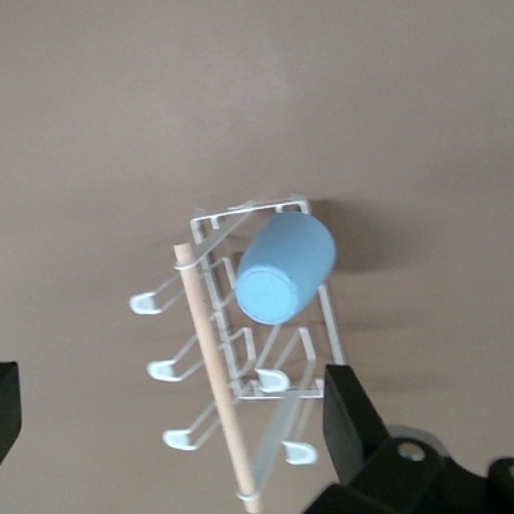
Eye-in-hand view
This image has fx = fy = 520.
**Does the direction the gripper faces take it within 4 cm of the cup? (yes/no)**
no

